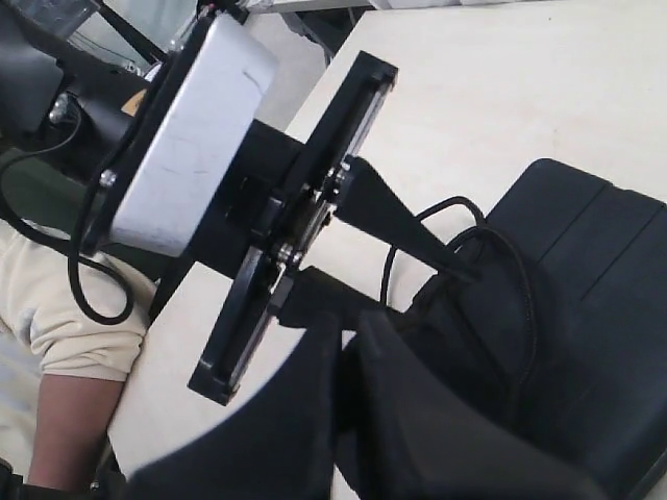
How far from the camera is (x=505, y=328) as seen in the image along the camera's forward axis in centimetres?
31.5

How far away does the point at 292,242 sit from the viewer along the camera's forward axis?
0.723 feet

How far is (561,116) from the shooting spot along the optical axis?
456 millimetres

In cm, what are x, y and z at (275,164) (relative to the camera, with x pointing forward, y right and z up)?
(22.0, -2.4, 2.7)

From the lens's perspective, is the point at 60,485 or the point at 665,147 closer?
the point at 665,147

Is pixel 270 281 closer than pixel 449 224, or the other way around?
pixel 270 281

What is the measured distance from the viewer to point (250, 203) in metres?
0.22

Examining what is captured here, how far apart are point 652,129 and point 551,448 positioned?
263 millimetres

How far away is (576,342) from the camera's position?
28.7 cm

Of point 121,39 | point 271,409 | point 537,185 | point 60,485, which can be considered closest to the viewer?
point 271,409

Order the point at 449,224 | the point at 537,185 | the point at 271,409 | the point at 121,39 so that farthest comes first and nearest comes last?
the point at 121,39, the point at 449,224, the point at 537,185, the point at 271,409

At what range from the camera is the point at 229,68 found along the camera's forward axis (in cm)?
17.6

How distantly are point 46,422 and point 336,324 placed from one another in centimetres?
72.5

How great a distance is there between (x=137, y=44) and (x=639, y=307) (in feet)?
10.53

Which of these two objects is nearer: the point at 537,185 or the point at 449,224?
the point at 537,185

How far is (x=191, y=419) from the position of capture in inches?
23.01

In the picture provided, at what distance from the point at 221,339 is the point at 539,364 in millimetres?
184

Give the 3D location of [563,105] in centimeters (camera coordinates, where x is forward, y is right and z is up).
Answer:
(46.1, 20.6, 10.9)

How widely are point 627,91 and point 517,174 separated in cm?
10.7

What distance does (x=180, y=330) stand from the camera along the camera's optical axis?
685 millimetres

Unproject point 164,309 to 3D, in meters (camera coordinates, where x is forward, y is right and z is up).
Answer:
(0.740, -0.241, -0.118)

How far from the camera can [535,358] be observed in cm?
29.6

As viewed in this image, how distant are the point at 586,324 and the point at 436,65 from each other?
400 mm
